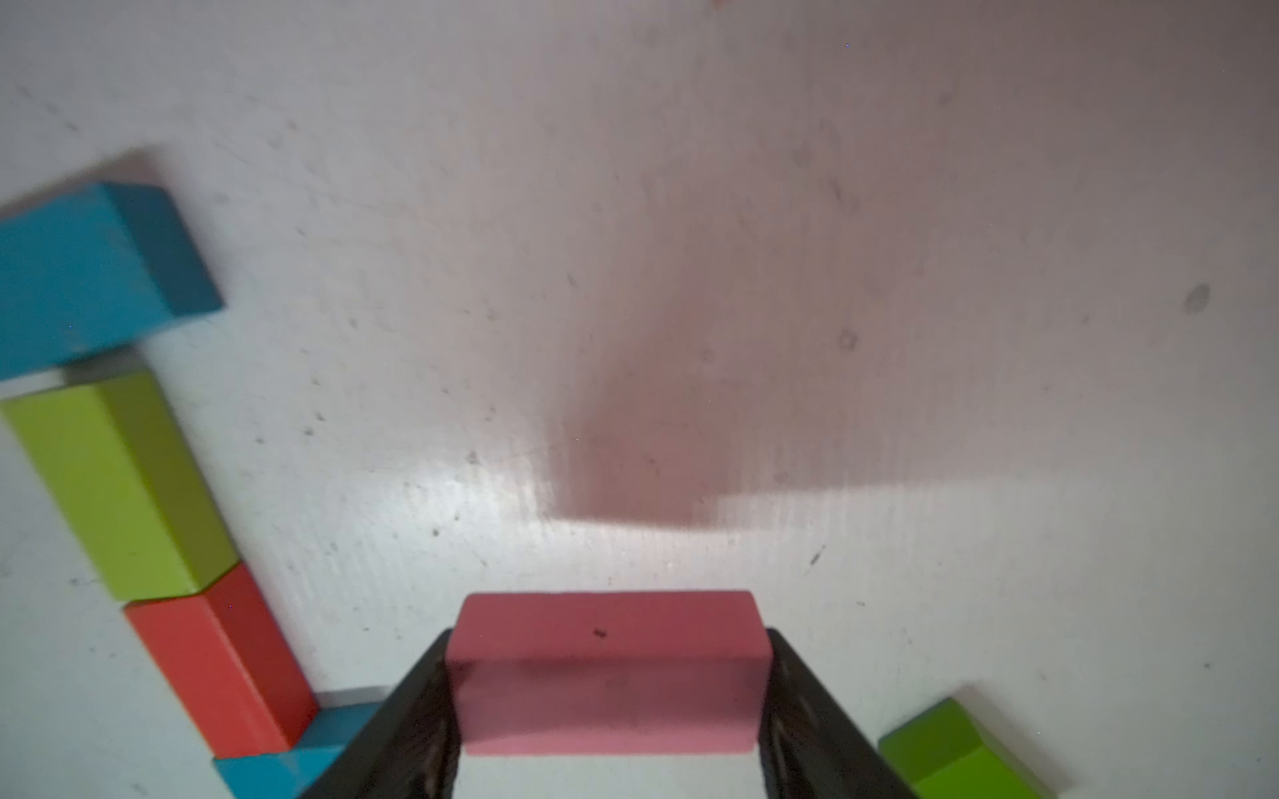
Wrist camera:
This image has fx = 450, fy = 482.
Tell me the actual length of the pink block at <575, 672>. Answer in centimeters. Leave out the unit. 5.9
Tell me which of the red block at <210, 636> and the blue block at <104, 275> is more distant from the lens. red block
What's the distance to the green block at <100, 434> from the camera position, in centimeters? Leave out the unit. 11.6
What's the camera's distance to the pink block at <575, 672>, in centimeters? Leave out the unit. 8.4
